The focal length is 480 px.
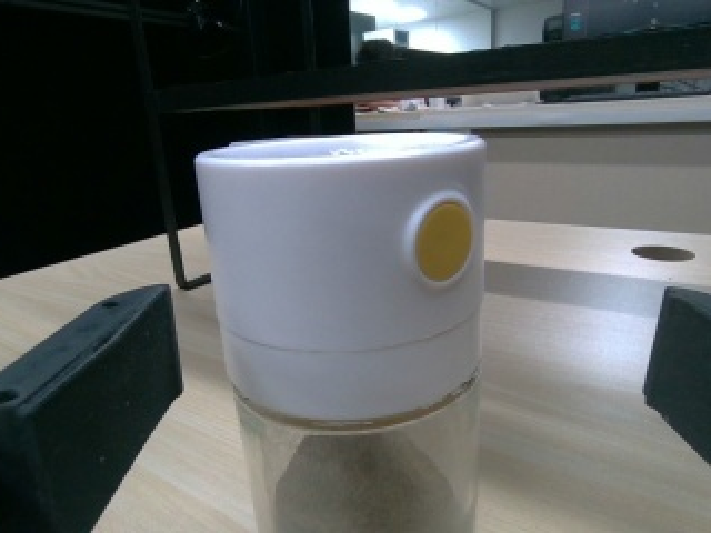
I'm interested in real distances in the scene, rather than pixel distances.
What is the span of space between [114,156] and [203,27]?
499mm

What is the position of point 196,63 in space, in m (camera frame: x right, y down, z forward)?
(-0.523, -0.672, 1.601)

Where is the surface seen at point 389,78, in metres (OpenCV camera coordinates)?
(0.023, -0.124, 0.319)

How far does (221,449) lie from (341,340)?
21.1 cm

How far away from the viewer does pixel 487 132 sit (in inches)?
69.33

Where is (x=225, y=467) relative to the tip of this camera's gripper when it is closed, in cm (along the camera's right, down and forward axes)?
(-8.0, 10.0, 14.4)

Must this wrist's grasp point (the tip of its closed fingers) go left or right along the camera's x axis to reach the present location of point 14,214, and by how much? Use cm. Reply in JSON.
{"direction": "left", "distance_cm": 86.2}

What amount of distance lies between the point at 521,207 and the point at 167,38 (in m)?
1.315

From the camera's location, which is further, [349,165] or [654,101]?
[654,101]

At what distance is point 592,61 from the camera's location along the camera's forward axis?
262 mm

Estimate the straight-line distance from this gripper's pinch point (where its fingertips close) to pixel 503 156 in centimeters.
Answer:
177.1

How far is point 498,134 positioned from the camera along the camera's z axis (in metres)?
1.743

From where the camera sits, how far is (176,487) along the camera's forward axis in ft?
0.811

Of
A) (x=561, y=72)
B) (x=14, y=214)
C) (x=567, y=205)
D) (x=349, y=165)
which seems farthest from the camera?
(x=567, y=205)

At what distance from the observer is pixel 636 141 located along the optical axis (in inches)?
59.13

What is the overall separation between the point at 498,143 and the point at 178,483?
1719 mm

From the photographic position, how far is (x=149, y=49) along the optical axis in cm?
145.9

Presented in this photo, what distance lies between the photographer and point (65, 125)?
50.77 inches

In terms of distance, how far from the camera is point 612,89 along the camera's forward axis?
6.041ft

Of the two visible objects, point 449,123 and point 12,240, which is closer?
point 12,240

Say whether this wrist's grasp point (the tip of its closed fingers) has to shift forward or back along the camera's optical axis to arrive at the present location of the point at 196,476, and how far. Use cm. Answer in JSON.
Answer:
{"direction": "forward", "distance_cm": 14.0}

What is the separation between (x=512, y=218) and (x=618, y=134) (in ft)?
1.460

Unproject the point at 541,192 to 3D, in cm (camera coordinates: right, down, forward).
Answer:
(66.4, -26.6, 170.8)

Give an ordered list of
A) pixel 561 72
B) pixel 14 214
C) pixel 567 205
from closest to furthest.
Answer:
pixel 561 72
pixel 14 214
pixel 567 205

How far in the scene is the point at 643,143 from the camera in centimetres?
149.3

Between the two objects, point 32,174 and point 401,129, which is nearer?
point 32,174

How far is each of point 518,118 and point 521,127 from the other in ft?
0.111
